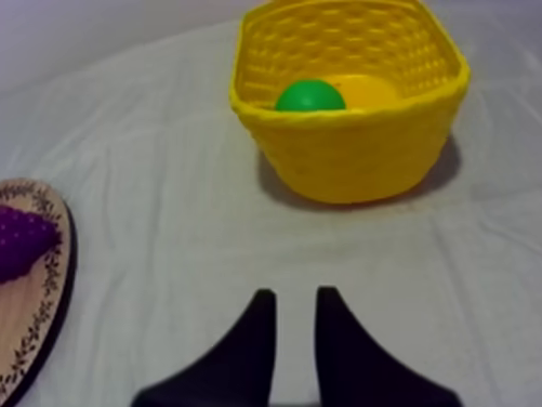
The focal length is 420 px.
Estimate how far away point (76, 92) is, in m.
0.522
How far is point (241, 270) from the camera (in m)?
0.312
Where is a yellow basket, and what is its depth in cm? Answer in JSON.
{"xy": [353, 153], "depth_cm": 28.3}
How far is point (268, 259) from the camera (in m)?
0.316
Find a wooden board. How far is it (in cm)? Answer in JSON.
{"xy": [1, 326], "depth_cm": 28.3}
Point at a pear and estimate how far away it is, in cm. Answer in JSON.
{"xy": [311, 96], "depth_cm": 33.9}
